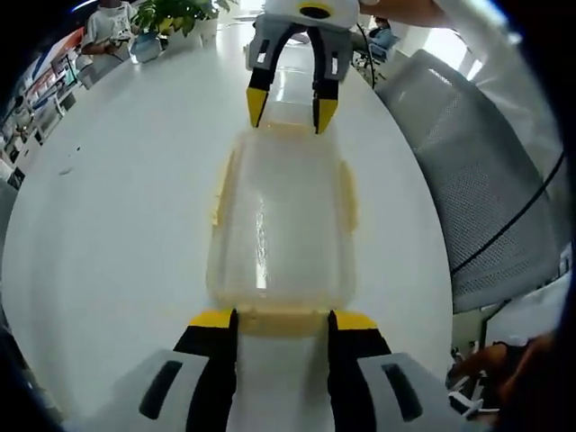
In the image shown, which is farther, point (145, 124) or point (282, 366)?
point (145, 124)

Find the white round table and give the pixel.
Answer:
(108,198)

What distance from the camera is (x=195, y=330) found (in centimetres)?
7.1

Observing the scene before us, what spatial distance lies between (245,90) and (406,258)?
310mm

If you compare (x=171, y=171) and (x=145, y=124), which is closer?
(x=171, y=171)

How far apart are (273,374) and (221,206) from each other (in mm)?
139

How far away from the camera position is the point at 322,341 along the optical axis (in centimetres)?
11.7

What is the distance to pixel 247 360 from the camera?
0.107 metres

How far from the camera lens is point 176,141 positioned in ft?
0.595

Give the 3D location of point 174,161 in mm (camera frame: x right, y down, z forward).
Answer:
(-116, -64, 169)

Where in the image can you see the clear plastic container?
(279, 225)

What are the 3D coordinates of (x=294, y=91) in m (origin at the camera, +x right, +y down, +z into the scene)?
(0.016, -0.207, 0.248)

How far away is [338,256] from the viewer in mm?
146

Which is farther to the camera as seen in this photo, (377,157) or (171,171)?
(377,157)

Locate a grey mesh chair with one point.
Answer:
[486,180]

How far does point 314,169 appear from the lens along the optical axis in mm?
180

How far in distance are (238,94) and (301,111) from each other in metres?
0.103

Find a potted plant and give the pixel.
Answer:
(175,13)

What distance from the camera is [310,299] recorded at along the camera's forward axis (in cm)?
13.0

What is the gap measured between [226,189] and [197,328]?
0.389 ft

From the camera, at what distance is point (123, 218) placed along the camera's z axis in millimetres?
138
